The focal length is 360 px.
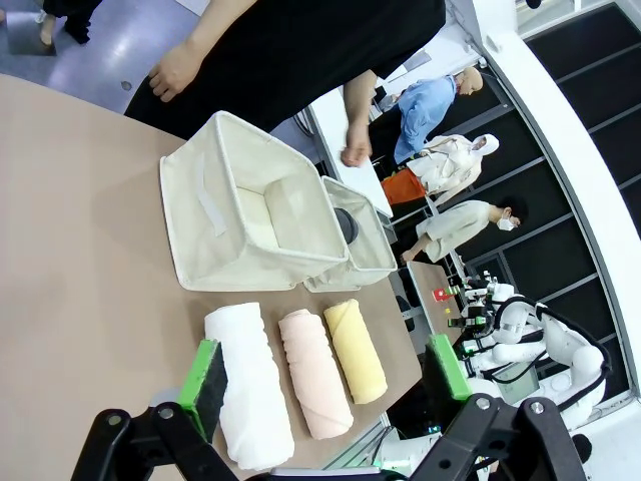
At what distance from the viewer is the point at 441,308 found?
218.0 cm

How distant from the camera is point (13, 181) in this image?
292mm

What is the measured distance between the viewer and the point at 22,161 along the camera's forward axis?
30.8 centimetres

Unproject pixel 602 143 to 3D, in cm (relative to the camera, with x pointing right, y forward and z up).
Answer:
(294.9, 286.4, 106.9)

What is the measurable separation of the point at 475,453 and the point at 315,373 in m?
0.50

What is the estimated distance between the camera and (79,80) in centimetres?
137.0

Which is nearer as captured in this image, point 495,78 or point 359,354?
point 359,354

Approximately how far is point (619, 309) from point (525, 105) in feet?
7.76

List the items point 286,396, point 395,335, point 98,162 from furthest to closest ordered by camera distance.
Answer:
point 395,335 → point 286,396 → point 98,162

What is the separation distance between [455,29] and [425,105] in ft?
7.04

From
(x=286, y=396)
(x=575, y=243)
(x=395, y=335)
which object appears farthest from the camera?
(x=575, y=243)

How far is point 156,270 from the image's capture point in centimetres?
43.8

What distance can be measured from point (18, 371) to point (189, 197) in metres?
0.32

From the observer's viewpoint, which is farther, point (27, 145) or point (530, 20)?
point (530, 20)

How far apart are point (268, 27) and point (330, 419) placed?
0.66 metres

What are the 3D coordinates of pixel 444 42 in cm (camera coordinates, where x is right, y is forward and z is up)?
(135.7, 337.2, 221.9)

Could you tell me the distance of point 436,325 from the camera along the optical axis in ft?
6.46

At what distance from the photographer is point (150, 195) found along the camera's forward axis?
1.568 ft

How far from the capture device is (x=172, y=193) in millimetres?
495

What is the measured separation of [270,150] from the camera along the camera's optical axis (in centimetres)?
60.7

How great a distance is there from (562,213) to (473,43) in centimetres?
205.4

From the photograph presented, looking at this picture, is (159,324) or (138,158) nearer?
(159,324)

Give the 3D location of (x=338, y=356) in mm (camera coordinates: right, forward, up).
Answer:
(38, 722, -225)
